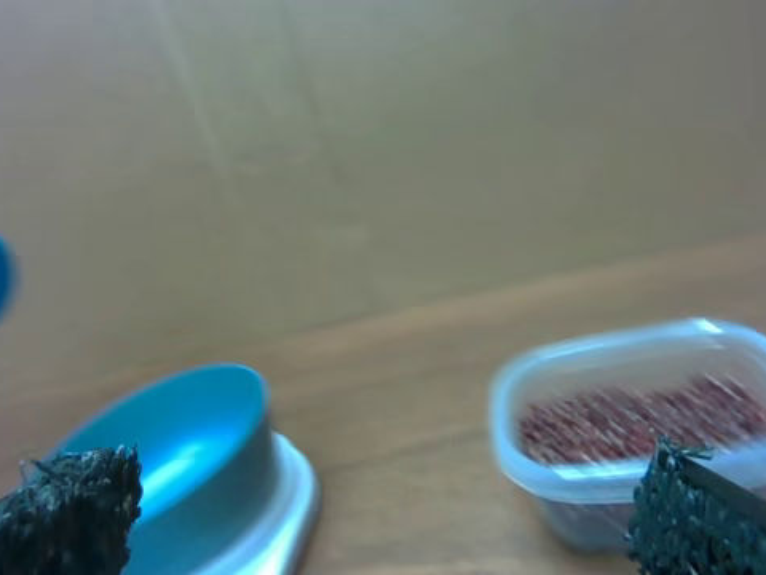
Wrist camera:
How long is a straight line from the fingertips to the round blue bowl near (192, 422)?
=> About 366 millimeters
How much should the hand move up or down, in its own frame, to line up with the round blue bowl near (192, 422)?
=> Down: 201 millimeters
